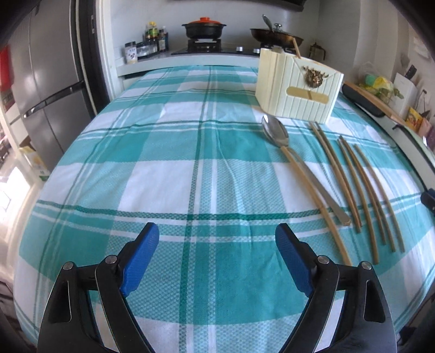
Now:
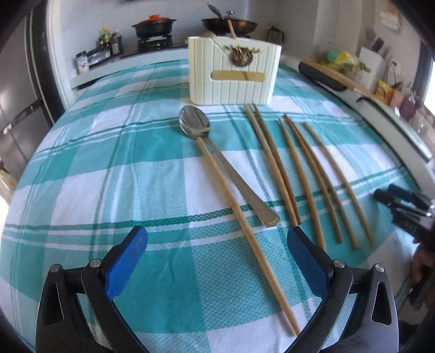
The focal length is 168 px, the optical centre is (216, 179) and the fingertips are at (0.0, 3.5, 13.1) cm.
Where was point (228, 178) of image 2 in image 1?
[314, 185]
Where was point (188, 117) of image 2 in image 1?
[272, 126]
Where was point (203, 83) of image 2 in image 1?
[278, 96]
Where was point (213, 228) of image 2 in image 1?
[308, 224]
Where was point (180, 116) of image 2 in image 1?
[263, 124]
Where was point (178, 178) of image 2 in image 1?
[272, 179]
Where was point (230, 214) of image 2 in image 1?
[319, 214]
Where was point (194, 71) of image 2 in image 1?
[272, 84]
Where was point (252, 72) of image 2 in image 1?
[318, 93]
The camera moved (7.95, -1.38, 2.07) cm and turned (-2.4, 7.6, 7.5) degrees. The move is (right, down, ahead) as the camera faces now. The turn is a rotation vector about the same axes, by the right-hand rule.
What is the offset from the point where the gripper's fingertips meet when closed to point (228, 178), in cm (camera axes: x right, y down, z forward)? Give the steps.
Same point in image 1: (314, 185)
Lens distortion: too large to triangulate
Depth by eye ≈ 17.4 cm
Right of the camera = (x - centre x) × depth / focal length = (228 - 216) × 17.4 / 168 = 1.2 cm
Down from the camera = (y - centre y) × depth / focal length = (178 - 179) × 17.4 / 168 = -0.1 cm
Offset = (right, down, depth) - fingertips = (1.2, -0.1, 17.4) - (0.0, 3.5, 13.1) = (1.2, -3.6, 4.3) cm
If I closed now, would that point be between the fingertips? no
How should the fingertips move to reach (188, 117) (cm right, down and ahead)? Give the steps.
Same point in image 1: (272, 126)
Lens distortion: too large to triangulate
Depth by eye ≈ 22.2 cm
Right of the camera ≈ -3.9 cm
Down from the camera ≈ -8.8 cm
Offset = (right, down, depth) - fingertips = (-3.9, -8.8, 22.2) - (0.0, 3.5, 13.1) = (-3.9, -12.3, 9.1) cm
If I closed now, would that point be between the fingertips? no
